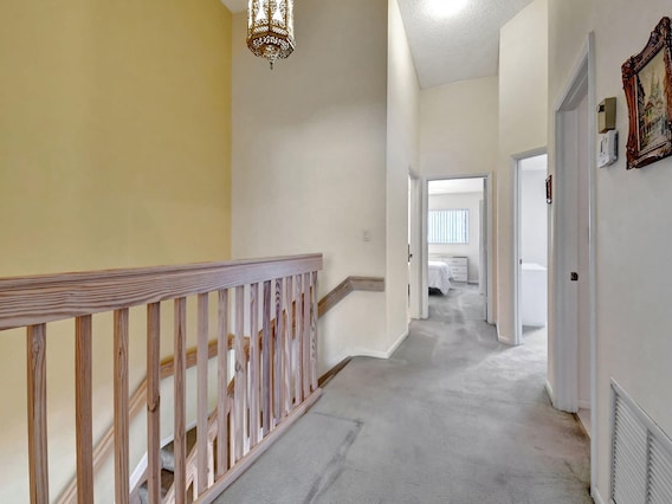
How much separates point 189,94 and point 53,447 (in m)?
2.80

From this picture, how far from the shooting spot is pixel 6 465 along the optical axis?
1.91m

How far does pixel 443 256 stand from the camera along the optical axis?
8.55 m

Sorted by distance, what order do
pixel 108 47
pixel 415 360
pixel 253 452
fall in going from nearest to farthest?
pixel 253 452 < pixel 108 47 < pixel 415 360

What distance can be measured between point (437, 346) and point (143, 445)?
106 inches

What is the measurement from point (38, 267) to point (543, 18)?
4.37 metres

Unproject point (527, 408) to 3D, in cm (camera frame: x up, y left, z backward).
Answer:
(-98, -120, -207)

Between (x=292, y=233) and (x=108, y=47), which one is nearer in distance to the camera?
(x=108, y=47)

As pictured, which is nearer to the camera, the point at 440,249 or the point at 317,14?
the point at 317,14

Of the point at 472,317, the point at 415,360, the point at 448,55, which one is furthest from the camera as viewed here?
the point at 472,317

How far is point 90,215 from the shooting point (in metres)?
2.29

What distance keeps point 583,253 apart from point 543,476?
1243 millimetres

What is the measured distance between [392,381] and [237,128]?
2.85 metres

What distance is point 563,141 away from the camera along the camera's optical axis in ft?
6.53

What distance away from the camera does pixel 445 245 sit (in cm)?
861

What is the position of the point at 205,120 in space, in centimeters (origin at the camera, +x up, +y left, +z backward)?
(124, 123, -321)

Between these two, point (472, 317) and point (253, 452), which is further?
point (472, 317)

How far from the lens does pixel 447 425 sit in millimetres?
1910

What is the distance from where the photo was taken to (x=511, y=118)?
3.38 m

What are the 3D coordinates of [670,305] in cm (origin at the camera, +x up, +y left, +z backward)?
(-14, -85, -83)

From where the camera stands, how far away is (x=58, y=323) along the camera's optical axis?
87.3 inches

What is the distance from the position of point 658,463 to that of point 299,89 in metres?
3.42

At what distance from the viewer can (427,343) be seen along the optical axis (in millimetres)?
3424
